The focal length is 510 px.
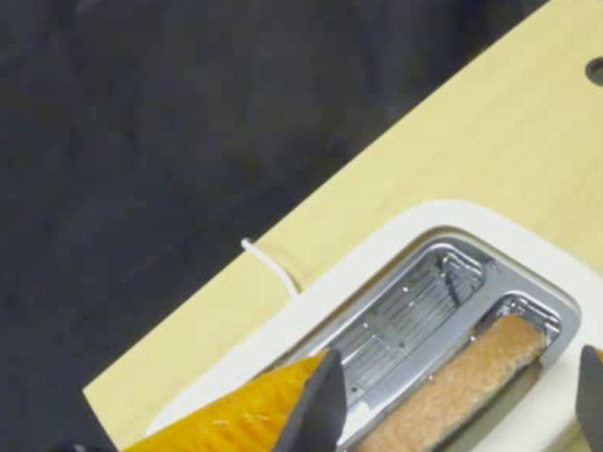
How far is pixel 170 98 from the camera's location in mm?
599

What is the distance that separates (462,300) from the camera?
192mm

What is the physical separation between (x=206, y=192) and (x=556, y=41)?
1.650 feet

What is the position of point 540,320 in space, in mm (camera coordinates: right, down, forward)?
(85, 42, 172)

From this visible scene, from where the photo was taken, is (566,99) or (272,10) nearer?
(566,99)

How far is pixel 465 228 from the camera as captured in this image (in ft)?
0.659

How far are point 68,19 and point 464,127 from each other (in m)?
0.449

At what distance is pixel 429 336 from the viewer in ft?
0.620

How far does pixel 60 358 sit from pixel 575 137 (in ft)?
2.592

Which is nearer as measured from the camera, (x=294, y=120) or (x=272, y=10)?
(x=272, y=10)

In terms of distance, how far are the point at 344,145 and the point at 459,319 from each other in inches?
23.72

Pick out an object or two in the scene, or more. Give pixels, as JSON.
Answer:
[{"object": "white cable", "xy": [270, 262]}]

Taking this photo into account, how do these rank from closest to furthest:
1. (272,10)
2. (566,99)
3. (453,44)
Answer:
1. (566,99)
2. (272,10)
3. (453,44)

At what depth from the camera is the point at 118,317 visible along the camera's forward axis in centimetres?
74.3

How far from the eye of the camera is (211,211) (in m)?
0.721

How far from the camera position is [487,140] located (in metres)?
0.449

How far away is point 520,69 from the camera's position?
496 millimetres

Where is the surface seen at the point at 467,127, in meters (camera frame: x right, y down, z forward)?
(0.158, -0.109, 0.469)
